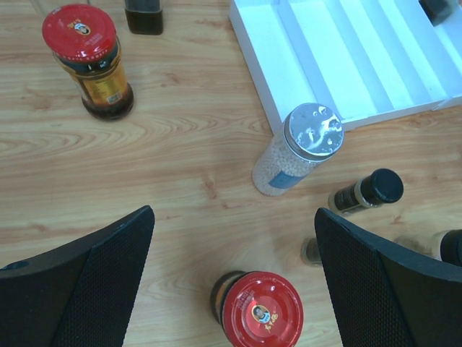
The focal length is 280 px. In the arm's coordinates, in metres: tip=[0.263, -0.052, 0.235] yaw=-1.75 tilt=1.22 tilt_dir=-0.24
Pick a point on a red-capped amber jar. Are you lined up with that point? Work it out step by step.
Red-capped amber jar: pixel (79, 32)
Where the gripper would land if it went straight down: (207, 251)
Gap right in the image ≈ -0.139 m
Gap up in the image ≈ 0.189 m
Image right, in the arm's axes = (cos(yaw), sin(yaw)) = (cos(-1.75), sin(-1.75)) = (-0.178, -0.984)
Image up, in the arm's axes = (-sin(yaw), cos(yaw)) = (0.984, -0.178)
Move = gap right * image right + gap up * image up = -0.139 * (-0.178, -0.984) + 0.189 * (0.984, -0.178) = (0.211, 0.103) m
Target = tip + move = (0.263, -0.052) + (0.211, 0.103) = (0.474, 0.051) m
Distance to move = sqrt(0.211^2 + 0.103^2) = 0.235 m
Lined up (within 0.02 m)? 0.235 >= 0.02, so no
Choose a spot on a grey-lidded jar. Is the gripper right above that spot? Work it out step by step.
Grey-lidded jar: pixel (310, 136)
Where the gripper would land if it went straight down: (207, 251)
Gap right in the image ≈ 0.084 m
Gap up in the image ≈ 0.092 m
Image right, in the arm's axes = (cos(yaw), sin(yaw)) = (cos(-1.75), sin(-1.75)) = (-0.178, -0.984)
Image up, in the arm's axes = (-sin(yaw), cos(yaw)) = (0.984, -0.178)
Move = gap right * image right + gap up * image up = 0.084 * (-0.178, -0.984) + 0.092 * (0.984, -0.178) = (0.076, -0.099) m
Target = tip + move = (0.263, -0.052) + (0.076, -0.099) = (0.339, -0.151) m
Distance to move = sqrt(0.076^2 + (-0.099)^2) = 0.125 m
Lined up (within 0.02 m)? 0.125 >= 0.02, so no
